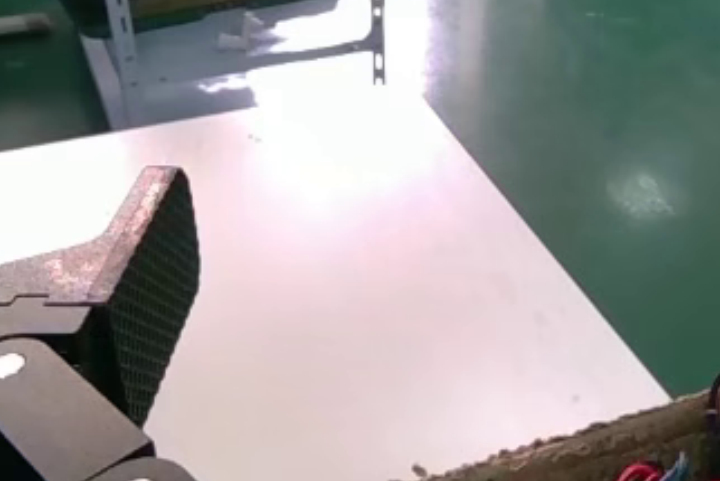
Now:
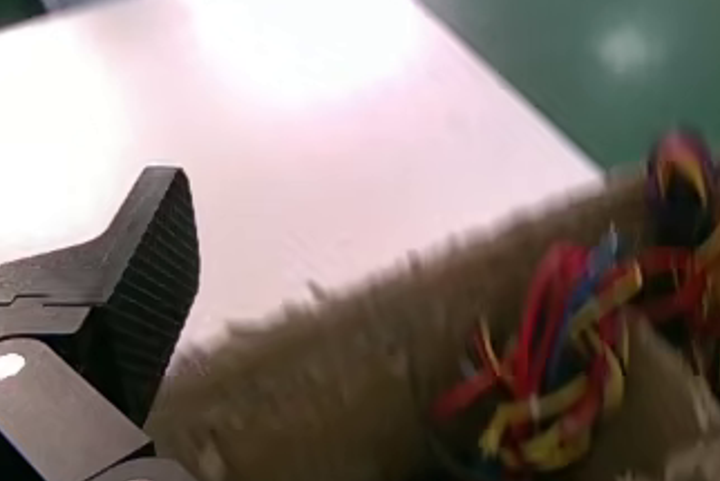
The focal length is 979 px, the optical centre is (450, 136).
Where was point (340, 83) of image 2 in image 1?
[398, 231]
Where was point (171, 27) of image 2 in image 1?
[244, 153]
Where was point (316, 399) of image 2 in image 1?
out of view
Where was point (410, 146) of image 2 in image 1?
[459, 302]
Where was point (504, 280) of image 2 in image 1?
out of view
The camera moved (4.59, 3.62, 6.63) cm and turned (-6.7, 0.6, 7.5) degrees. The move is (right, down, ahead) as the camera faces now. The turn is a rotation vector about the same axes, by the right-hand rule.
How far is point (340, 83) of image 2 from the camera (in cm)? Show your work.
In image 1: (398, 231)
Lens distortion: small
Without the rotation = (398, 231) rotated by (6.7, -0.6, -7.5) degrees = (393, 123)
Shift in x = 393 - 340 = 53 px
Pixels from centre = 393 - 450 = -57 px
Depth = (focal length × move right - pixels from centre × move ahead) / shift = (979 × 4.59 - (-57) × 6.63) / 53 = (4493.61 - (-377.91)) / 53 = 4871.52 / 53 = 91.9 cm
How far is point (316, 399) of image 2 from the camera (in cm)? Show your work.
In image 1: out of view, so can't triangulate
Depth by eye ≈ 34.6 cm
